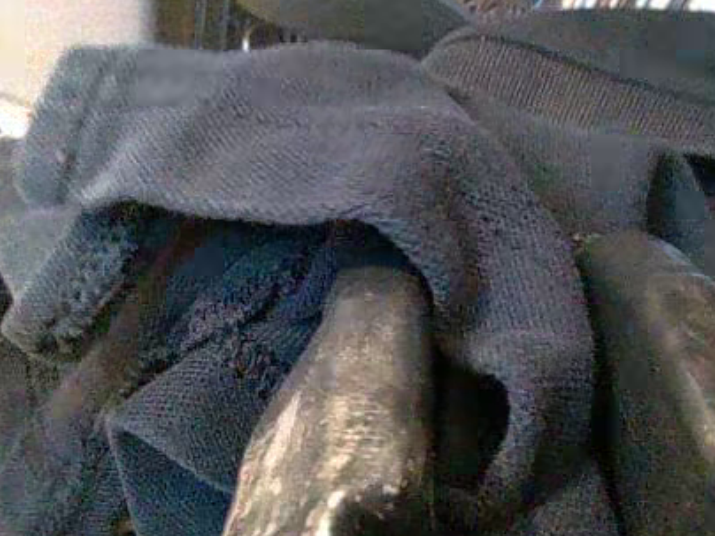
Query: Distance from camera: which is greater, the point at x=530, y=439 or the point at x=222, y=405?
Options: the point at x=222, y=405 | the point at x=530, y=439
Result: the point at x=222, y=405
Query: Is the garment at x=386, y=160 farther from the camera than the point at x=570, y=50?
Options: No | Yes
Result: No
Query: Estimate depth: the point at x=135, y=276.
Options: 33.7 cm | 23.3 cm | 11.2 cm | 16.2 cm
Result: 11.2 cm
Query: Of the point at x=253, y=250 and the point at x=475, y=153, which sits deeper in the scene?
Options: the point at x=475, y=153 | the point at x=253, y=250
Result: the point at x=253, y=250
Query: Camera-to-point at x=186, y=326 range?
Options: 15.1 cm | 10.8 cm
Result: 10.8 cm
